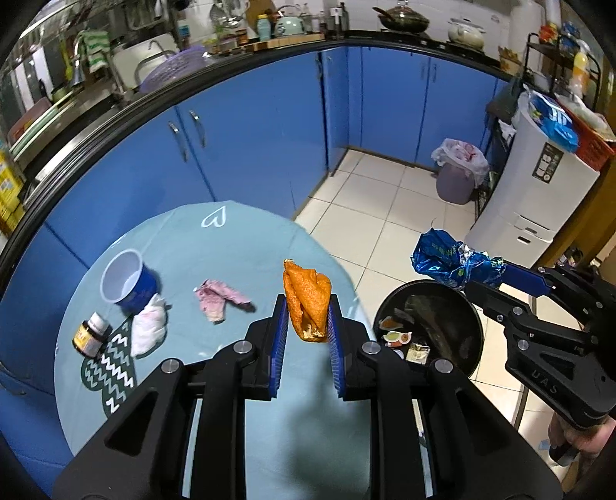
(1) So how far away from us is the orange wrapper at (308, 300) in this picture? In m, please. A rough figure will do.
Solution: about 0.11 m
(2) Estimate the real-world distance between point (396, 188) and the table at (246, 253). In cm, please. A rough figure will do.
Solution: about 116 cm
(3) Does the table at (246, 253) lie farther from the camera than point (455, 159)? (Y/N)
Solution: N
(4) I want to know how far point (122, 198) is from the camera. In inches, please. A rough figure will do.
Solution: about 15 in
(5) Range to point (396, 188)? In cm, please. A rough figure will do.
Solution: about 126 cm
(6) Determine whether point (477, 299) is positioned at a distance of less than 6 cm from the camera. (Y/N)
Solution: N
